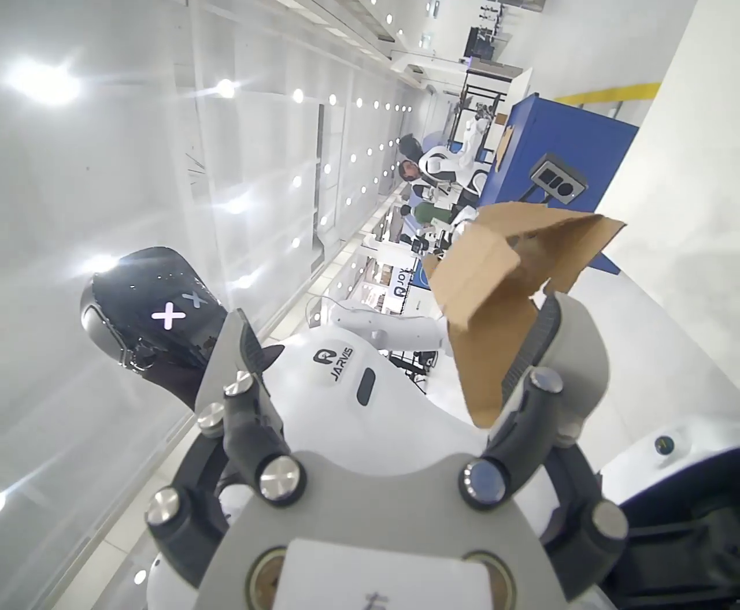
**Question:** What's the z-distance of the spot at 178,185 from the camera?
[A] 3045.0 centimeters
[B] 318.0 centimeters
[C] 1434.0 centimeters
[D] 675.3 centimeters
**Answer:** B

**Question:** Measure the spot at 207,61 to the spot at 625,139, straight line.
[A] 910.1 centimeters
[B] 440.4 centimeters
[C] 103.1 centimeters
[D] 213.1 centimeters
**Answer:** B

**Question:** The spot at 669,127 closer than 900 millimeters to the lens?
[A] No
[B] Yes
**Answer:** B

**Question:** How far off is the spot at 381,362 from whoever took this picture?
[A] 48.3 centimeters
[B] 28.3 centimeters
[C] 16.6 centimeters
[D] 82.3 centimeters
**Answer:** A

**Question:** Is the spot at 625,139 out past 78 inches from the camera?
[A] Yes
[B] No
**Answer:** B

